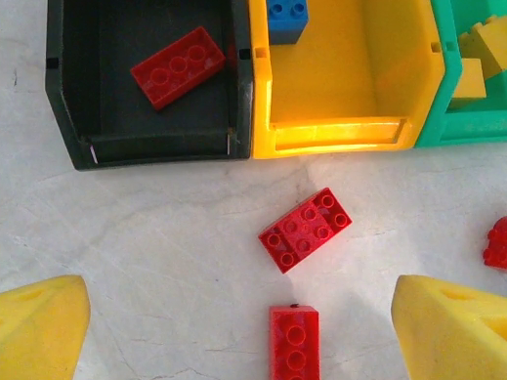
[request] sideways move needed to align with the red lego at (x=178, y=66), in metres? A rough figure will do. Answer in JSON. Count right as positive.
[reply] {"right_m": -0.04}
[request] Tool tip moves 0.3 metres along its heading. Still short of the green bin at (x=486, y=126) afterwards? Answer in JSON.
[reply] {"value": false}
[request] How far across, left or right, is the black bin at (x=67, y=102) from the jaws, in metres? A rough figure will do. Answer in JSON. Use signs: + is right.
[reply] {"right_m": -0.10}
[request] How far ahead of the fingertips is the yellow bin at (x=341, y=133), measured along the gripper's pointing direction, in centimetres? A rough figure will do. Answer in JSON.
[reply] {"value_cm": 18}
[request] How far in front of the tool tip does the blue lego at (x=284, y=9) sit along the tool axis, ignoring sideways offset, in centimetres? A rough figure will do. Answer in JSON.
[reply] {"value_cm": 23}
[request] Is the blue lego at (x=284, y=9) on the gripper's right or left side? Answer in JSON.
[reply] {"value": "right"}
